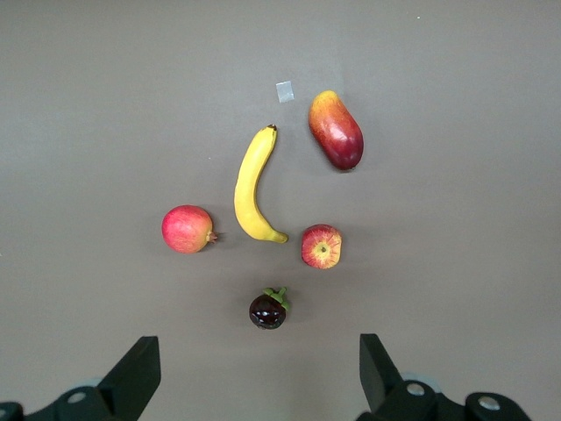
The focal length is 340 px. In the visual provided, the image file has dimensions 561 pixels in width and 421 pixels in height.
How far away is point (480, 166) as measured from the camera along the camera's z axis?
1.771 feet

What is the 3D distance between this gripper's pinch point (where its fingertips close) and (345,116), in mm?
400

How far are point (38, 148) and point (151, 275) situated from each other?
0.289m

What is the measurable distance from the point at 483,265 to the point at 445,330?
0.130 m

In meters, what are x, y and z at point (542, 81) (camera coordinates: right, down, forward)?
(0.395, -0.203, 0.514)

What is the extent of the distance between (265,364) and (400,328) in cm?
25.1

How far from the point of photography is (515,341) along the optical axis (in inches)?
23.12

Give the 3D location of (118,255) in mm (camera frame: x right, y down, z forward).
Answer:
(-292, 73, 600)

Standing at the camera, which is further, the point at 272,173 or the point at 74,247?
the point at 74,247

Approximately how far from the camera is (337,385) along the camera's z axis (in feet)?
2.035

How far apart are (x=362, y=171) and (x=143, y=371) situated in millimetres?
476

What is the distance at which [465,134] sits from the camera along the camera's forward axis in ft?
1.749

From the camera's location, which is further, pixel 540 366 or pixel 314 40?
pixel 540 366

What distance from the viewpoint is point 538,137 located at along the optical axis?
528 mm

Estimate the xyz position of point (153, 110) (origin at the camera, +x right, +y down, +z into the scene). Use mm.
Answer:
(-212, -169, 553)

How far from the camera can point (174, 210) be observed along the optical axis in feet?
1.727

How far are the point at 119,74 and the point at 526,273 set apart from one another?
0.748 meters

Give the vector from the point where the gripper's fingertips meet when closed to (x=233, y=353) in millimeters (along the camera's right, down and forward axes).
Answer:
(-81, 192, 456)

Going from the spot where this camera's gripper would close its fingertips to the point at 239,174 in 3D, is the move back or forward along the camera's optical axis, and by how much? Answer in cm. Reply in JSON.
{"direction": "forward", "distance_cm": 36.4}

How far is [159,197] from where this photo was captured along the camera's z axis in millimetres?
578

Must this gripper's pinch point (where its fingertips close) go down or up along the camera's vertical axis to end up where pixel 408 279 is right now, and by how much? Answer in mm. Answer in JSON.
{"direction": "down", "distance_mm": 49}

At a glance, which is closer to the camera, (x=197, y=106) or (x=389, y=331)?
(x=197, y=106)

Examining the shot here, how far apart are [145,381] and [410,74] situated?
542 millimetres

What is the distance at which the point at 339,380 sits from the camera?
2.028 ft

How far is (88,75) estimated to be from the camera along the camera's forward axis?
54.8 centimetres
